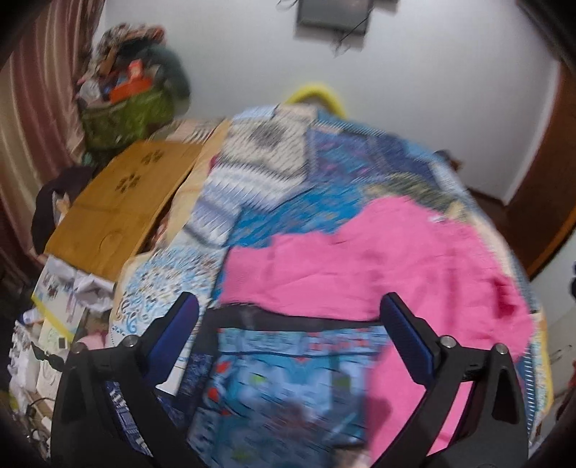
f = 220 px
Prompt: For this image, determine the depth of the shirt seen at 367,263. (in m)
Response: about 0.248 meters

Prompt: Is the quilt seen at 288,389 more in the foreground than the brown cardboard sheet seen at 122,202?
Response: yes

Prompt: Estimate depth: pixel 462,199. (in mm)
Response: about 498 millimeters

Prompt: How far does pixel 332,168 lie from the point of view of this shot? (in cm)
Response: about 50.9 centimeters

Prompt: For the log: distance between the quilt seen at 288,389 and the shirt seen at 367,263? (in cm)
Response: about 16.4 centimeters

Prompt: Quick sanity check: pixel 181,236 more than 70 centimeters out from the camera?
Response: no

